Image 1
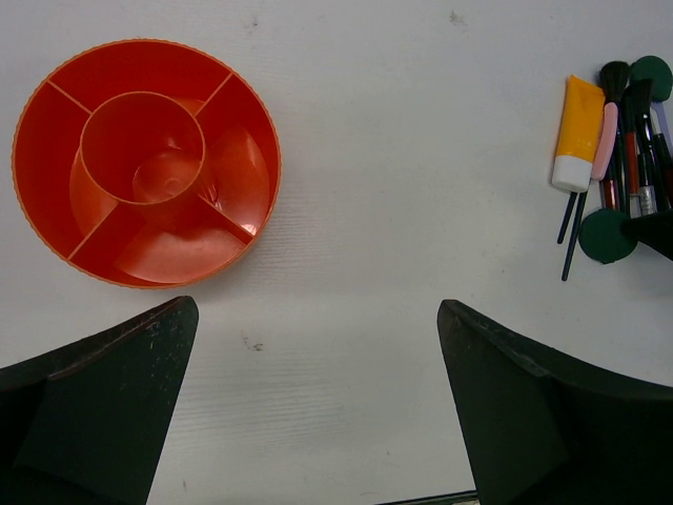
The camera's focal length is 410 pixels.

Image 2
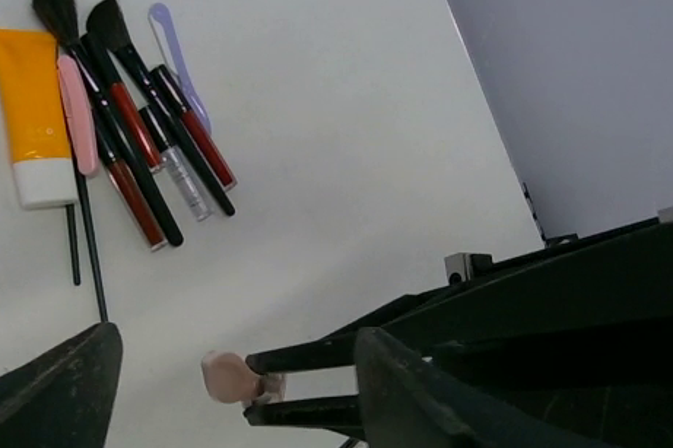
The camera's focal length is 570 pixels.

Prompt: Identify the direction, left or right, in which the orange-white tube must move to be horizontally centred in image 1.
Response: left

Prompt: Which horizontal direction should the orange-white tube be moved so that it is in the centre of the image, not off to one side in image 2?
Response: right

